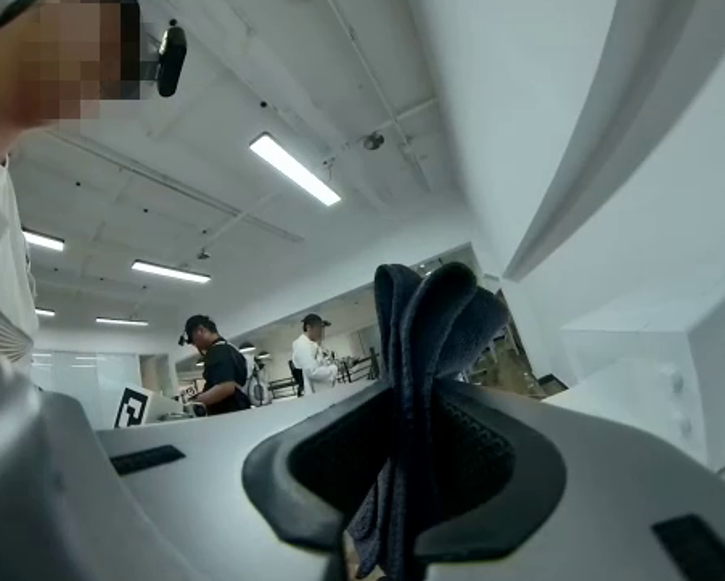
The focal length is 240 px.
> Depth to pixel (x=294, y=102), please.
Around 1811 mm.
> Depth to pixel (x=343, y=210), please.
Around 3917 mm.
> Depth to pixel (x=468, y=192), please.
Around 2513 mm.
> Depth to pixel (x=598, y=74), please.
Around 235 mm.
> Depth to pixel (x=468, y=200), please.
Around 2836 mm.
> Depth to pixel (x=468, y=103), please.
Around 1114 mm.
